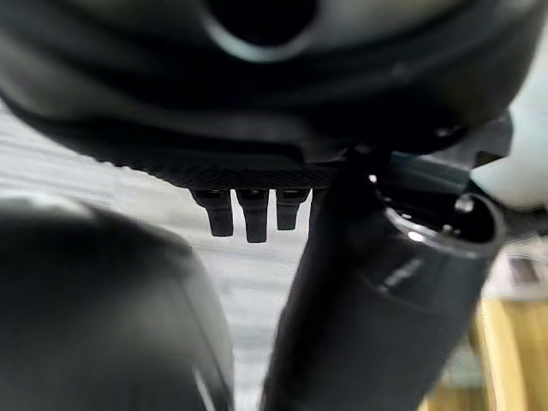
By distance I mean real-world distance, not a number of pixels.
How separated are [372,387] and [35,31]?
0.096 metres

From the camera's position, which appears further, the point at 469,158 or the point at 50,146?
the point at 50,146

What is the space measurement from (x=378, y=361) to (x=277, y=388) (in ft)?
0.118

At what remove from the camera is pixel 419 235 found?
2.01 inches

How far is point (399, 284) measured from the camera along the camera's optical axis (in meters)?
0.053

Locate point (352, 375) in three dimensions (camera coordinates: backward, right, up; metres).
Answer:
(-0.063, 0.016, -0.039)

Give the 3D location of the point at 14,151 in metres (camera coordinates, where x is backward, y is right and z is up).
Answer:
(-0.485, -0.517, 0.122)

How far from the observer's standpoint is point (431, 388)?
64 mm

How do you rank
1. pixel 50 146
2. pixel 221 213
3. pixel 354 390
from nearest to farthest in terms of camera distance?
pixel 354 390, pixel 221 213, pixel 50 146

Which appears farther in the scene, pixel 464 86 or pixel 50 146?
pixel 50 146

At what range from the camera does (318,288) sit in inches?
2.59

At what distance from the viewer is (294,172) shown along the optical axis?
0.074 m

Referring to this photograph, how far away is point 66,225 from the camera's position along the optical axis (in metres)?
0.222

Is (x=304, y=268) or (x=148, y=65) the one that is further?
(x=304, y=268)

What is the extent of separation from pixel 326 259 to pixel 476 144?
0.043 metres

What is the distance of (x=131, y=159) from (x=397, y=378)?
83mm

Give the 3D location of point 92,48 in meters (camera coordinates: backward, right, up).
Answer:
(-0.042, -0.032, 0.028)

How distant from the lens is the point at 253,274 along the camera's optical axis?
59.8 centimetres

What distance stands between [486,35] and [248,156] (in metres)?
0.051

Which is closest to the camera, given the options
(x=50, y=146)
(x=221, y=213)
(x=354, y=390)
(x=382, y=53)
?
(x=382, y=53)

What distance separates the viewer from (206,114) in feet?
0.174

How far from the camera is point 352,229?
0.059 meters
